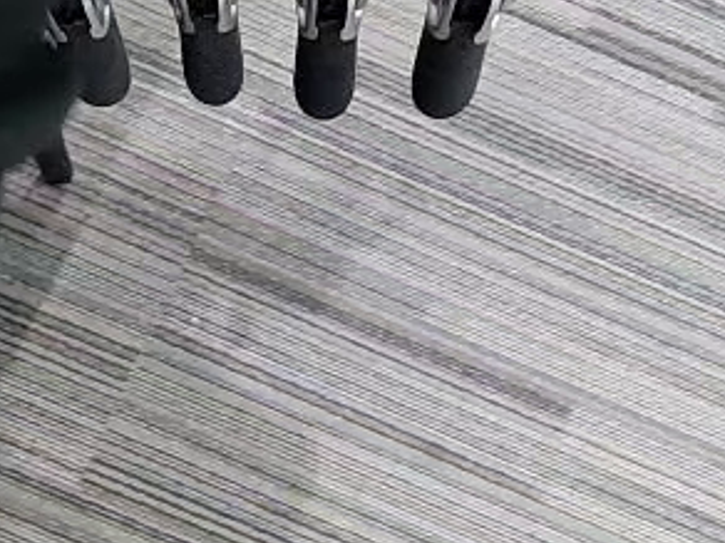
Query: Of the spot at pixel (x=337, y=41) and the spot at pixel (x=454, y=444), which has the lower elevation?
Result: It's the spot at pixel (x=454, y=444).
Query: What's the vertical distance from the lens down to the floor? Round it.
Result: It's 59 centimeters up.
